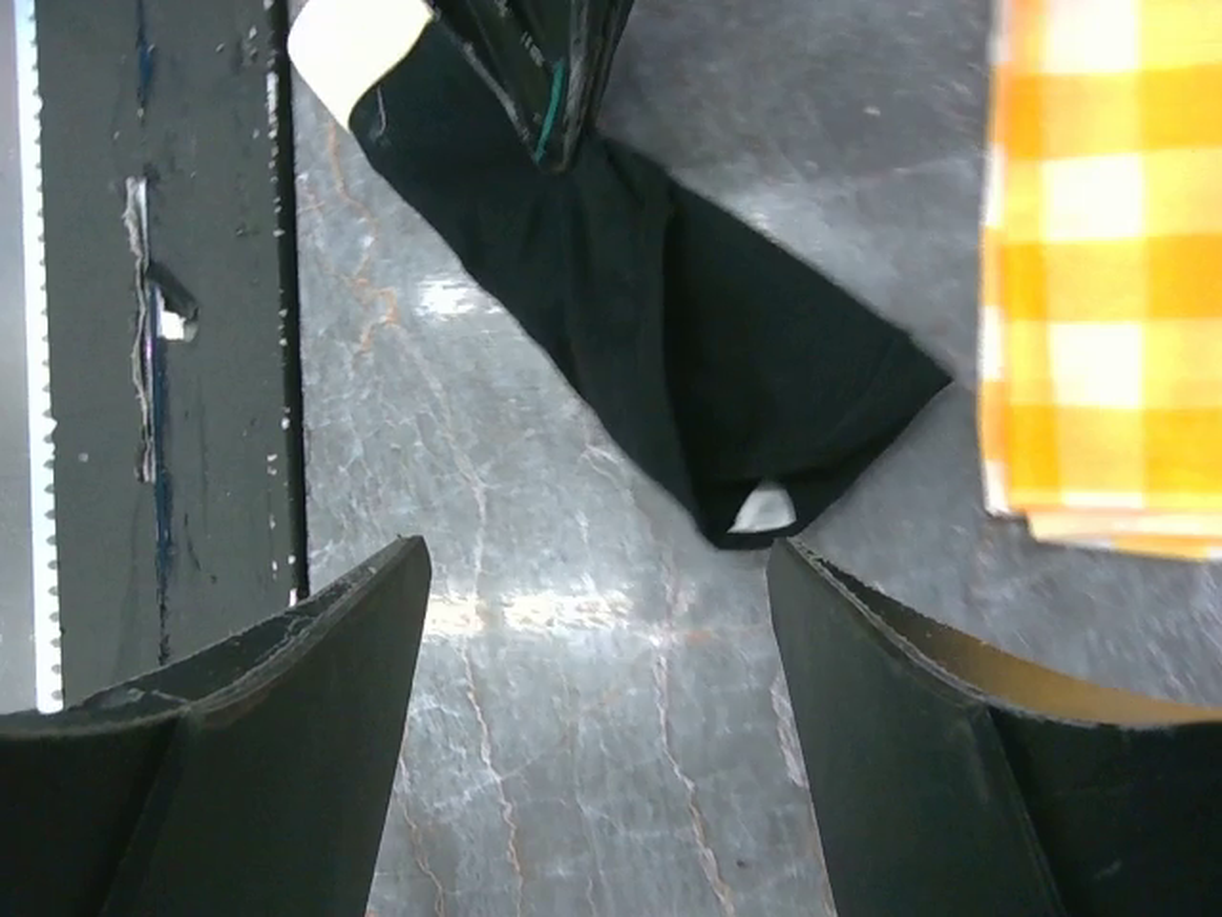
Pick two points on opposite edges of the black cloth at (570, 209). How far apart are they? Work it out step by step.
True size: about 21.8 cm
Opposite edges: (408, 54), (852, 480)
Size in pixels = sqrt((852 - 408)^2 + (480 - 54)^2) = 615 px
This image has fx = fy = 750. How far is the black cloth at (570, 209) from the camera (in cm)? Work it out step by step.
Depth = focal length * true size / size in pixels = 750 * 21.8 / 615 = 26.6 cm
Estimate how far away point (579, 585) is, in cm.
26.4
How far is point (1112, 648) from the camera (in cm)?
22.5
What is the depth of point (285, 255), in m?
0.296
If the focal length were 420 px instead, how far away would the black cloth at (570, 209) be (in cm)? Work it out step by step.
Depth = focal length * true size / size in pixels = 420 * 21.8 / 615 = 14.9 cm
